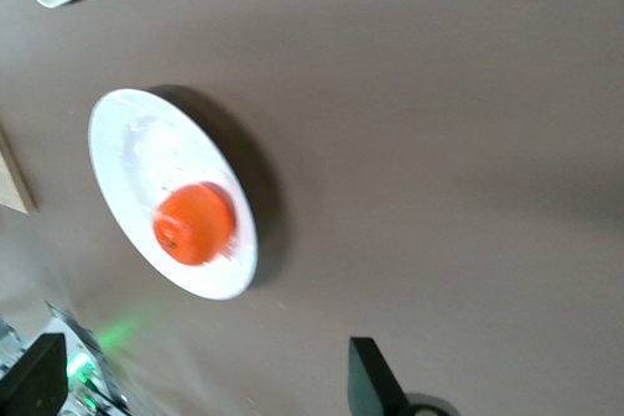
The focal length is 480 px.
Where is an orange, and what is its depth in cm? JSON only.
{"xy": [195, 219], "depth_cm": 41.5}
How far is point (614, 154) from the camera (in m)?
0.229
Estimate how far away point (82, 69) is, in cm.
51.5
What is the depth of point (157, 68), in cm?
42.9
